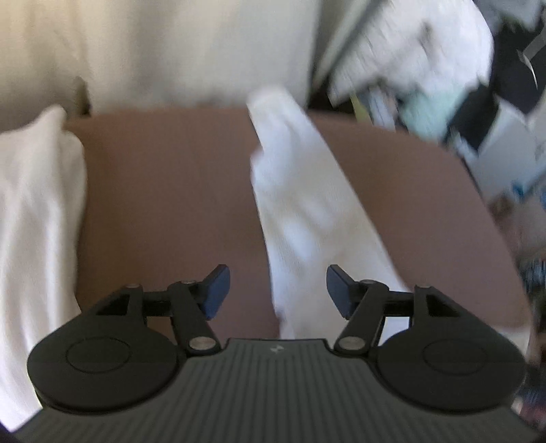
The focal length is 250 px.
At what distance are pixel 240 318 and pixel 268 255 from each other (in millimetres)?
64

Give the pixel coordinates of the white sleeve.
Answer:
(307, 211)

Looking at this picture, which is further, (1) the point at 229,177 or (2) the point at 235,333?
(1) the point at 229,177

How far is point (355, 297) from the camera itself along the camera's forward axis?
0.328 ft

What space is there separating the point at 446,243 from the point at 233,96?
1.668 feet

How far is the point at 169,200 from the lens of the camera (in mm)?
223

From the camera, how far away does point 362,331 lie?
2.61 inches

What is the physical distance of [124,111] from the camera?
257mm

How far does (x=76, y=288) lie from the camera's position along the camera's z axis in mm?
150

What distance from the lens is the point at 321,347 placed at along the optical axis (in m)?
0.06

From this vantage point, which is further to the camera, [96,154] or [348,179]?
[348,179]

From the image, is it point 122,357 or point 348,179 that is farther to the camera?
point 348,179

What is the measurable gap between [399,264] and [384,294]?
0.23m

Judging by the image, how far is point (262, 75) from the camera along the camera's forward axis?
0.51m

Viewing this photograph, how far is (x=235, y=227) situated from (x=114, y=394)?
0.20m

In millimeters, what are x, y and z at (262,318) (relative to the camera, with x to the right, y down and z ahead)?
(-10, 81, 198)

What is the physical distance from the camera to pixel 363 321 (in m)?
0.07

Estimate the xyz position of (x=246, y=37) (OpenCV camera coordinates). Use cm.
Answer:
(-5.8, -37.6, 42.4)
